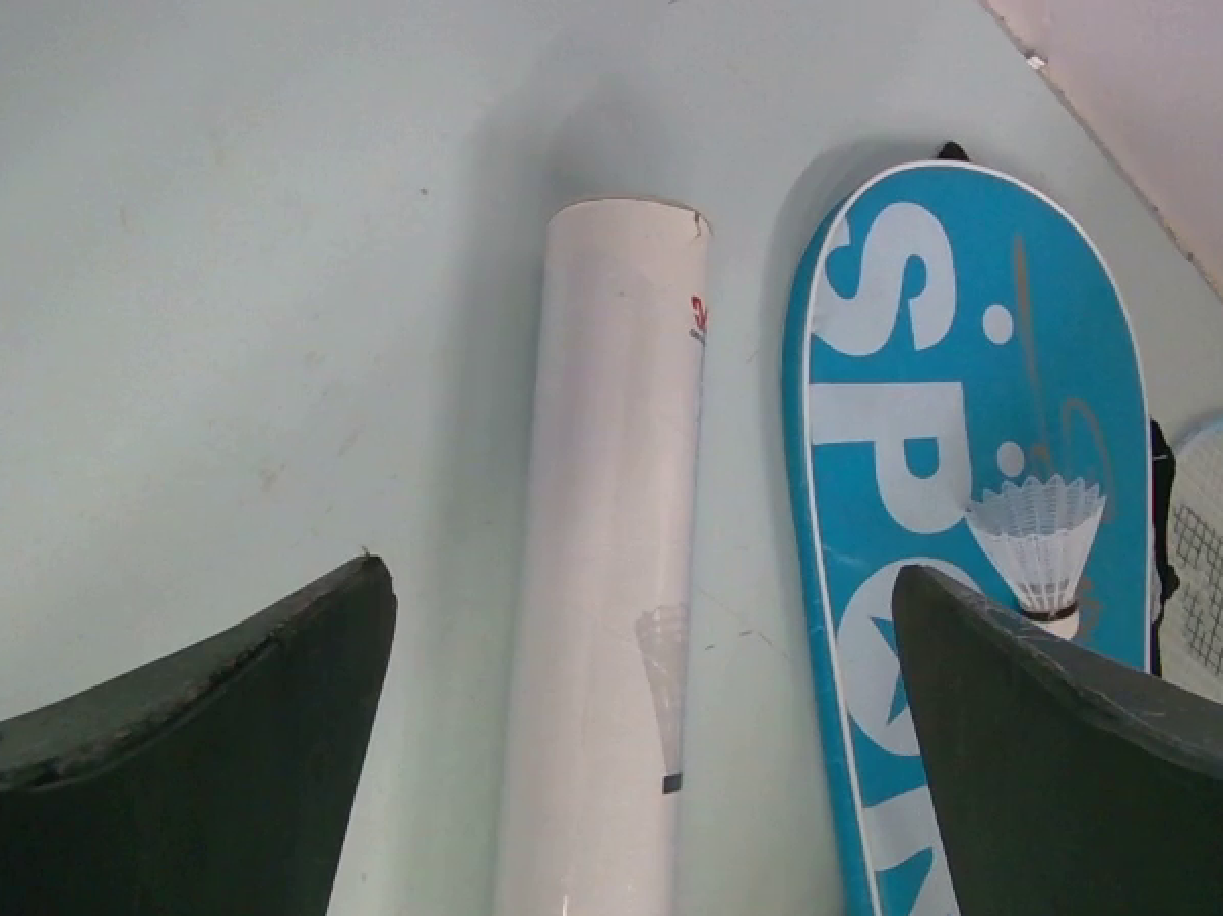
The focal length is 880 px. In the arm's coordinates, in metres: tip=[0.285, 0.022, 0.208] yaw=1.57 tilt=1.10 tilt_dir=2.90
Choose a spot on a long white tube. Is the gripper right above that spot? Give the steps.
Long white tube: pixel (598, 663)
Where the gripper would land: (410, 608)
Gap right in the picture: about 0.051 m
Gap up in the picture: about -0.018 m
Picture right, in the arm's axes = (cos(yaw), sin(yaw)) = (cos(1.57), sin(1.57)) = (0.001, 1.000)
Picture up, in the arm's axes = (-sin(yaw), cos(yaw)) = (-1.000, 0.001)
Move = gap right * picture right + gap up * picture up = 0.051 * (0.001, 1.000) + (-0.018) * (-1.000, 0.001) = (0.018, 0.051) m
New position = tip + move = (0.285, 0.022) + (0.018, 0.051) = (0.303, 0.073) m
Distance to move = sqrt(0.018^2 + 0.051^2) = 0.054 m
Lined up (within 0.02 m)? 0.054 >= 0.02, so no
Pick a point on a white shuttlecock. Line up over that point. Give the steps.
White shuttlecock: pixel (1035, 518)
Where the gripper would land: (410, 608)
Gap right in the picture: about 0.279 m
Gap up in the picture: about 0.044 m
Picture right, in the arm's axes = (cos(yaw), sin(yaw)) = (cos(1.57), sin(1.57)) = (0.001, 1.000)
Picture up, in the arm's axes = (-sin(yaw), cos(yaw)) = (-1.000, 0.001)
Move = gap right * picture right + gap up * picture up = 0.279 * (0.001, 1.000) + 0.044 * (-1.000, 0.001) = (-0.044, 0.279) m
New position = tip + move = (0.285, 0.022) + (-0.044, 0.279) = (0.241, 0.301) m
Distance to move = sqrt((-0.044)^2 + 0.279^2) = 0.282 m
Lined up before moving (within 0.02 m)? 0.282 >= 0.02, so no
